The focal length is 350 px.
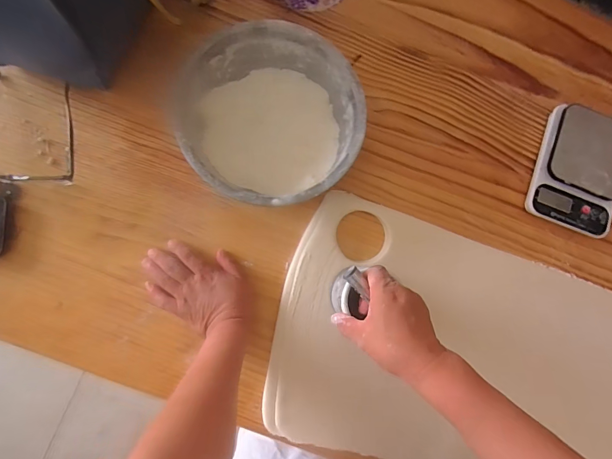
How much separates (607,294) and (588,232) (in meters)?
0.10

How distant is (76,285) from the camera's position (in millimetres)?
461

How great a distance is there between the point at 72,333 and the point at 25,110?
304mm

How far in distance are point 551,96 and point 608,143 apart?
110mm

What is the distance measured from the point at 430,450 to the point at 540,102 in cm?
54.6

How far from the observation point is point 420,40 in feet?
1.76

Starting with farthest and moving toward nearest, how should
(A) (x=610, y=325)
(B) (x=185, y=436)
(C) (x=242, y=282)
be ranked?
1. (A) (x=610, y=325)
2. (C) (x=242, y=282)
3. (B) (x=185, y=436)

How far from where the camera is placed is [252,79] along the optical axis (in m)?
0.49

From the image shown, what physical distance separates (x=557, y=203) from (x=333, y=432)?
479 mm

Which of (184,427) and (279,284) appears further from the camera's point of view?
(279,284)

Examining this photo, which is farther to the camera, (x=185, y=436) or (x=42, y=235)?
(x=42, y=235)

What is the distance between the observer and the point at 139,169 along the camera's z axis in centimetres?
48.0

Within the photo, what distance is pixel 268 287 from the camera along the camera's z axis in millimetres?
484

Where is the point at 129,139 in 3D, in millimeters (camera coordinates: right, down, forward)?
(-245, -125, 479)

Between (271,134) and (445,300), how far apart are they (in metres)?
0.35

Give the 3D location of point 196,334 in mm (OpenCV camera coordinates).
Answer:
(-141, 135, 446)

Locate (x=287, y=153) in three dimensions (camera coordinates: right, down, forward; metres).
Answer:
(-0.027, -0.113, 0.513)

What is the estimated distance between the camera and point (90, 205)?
466mm

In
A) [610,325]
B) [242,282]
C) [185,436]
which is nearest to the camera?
[185,436]

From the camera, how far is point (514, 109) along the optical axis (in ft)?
1.79

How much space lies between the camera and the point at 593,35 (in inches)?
22.19

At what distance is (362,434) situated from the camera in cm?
47.4

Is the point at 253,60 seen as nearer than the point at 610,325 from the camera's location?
Yes
